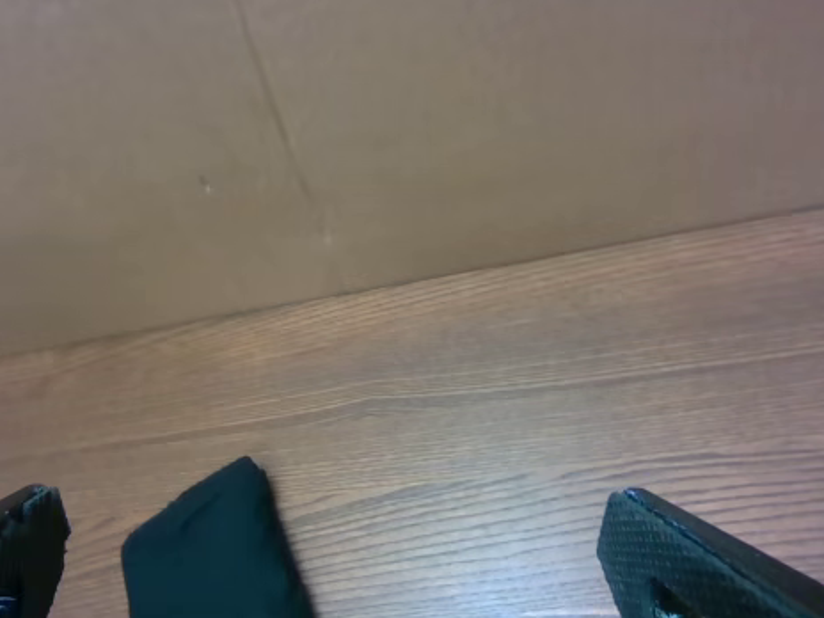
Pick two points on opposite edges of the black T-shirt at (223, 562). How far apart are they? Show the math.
Physical size: about 16.7 cm
Edges: (128, 597), (289, 539)
Size in pixels = sqrt((289 - 128)^2 + (597 - 539)^2) = 171 px
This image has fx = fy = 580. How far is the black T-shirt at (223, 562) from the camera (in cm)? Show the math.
Distance from the camera = focal length * physical size / size in pixels = 580 * 16.7 / 171 = 56.6 cm
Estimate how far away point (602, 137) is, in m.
0.555
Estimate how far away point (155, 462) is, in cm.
67.7
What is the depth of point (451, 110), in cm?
53.3
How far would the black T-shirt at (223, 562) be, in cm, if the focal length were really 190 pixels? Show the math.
Distance from the camera = focal length * physical size / size in pixels = 190 * 16.7 / 171 = 18.6 cm
